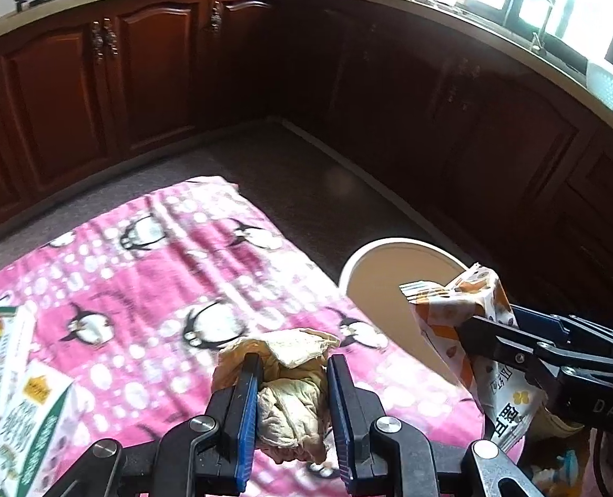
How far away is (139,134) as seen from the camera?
1116 mm

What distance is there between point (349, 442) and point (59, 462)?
232 millimetres

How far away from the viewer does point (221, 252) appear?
309mm

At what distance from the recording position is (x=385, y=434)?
0.07 meters

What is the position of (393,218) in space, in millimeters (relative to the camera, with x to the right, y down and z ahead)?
(341, -124, 1245)

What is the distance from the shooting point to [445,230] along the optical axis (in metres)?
1.15

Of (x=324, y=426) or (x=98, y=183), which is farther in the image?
(x=98, y=183)

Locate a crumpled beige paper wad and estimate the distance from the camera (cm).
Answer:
(293, 406), 9.5 cm

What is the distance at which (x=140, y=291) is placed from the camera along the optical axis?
26.8 cm

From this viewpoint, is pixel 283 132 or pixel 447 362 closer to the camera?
pixel 447 362

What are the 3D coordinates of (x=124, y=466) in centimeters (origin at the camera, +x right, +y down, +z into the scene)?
(-4.3, 5.1, 5.5)

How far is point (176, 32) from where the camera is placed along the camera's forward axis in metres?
0.93

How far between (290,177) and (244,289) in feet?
3.58

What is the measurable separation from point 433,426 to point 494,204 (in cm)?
96.5

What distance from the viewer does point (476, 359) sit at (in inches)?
5.72

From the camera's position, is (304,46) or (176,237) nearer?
(176,237)

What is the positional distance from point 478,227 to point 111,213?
1.09m

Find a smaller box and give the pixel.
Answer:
(1, 354)

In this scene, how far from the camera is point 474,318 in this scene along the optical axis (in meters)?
0.15

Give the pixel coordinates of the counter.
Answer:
(172, 270)
